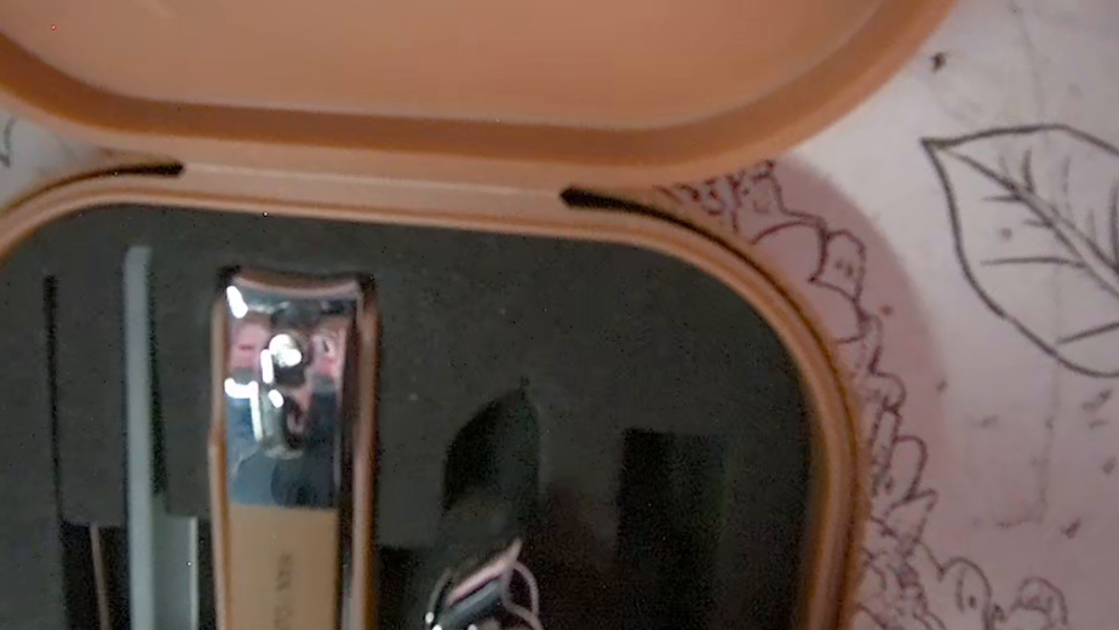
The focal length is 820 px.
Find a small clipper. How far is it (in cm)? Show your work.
Location: (291, 442)
Opposite edges: (217, 589), (367, 590)
Span in the image = sqrt((367 - 217)^2 + (590 - 589)^2) = 150 px
Real span: about 1.8 cm
Distance from the camera = focal length * real span / span in the image = 820 * 1.8 / 150 = 9.8 cm
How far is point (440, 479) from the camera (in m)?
0.096
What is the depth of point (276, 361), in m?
0.091
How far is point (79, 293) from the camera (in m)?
0.094
